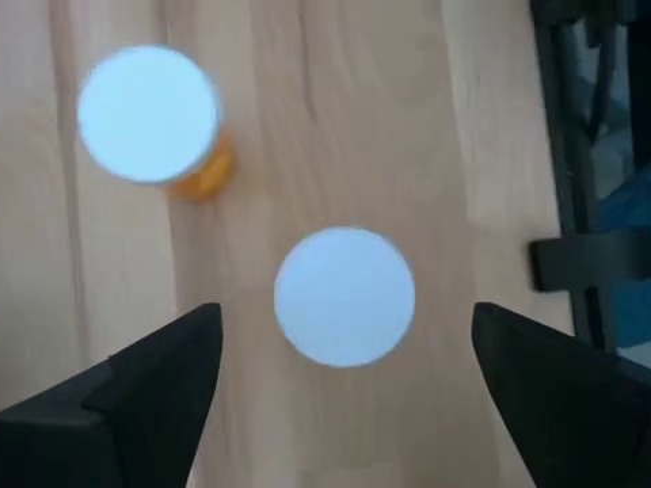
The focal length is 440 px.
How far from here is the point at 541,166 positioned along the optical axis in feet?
0.71

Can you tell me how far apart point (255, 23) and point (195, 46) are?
0.03 meters

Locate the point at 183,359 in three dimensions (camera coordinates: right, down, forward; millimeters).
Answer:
(-27, 22, 81)

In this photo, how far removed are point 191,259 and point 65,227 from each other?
6.0cm

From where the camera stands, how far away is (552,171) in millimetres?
217

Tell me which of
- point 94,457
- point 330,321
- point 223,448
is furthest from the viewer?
point 223,448

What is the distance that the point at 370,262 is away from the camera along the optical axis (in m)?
0.14

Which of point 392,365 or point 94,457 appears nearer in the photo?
point 94,457

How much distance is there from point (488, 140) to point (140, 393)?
19.7cm

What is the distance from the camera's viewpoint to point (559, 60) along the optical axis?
218mm

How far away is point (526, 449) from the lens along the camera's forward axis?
8.7cm

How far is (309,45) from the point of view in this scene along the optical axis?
211mm

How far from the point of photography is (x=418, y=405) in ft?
0.67

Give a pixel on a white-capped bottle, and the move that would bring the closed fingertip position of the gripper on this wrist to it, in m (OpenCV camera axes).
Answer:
(345, 294), offset (0.000, -0.004, 0.029)

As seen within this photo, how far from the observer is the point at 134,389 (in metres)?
0.06

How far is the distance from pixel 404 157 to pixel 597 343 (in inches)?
5.06

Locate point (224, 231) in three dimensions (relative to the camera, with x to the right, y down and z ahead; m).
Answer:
(-0.047, -0.006, 0.203)

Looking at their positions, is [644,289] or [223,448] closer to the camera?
[223,448]
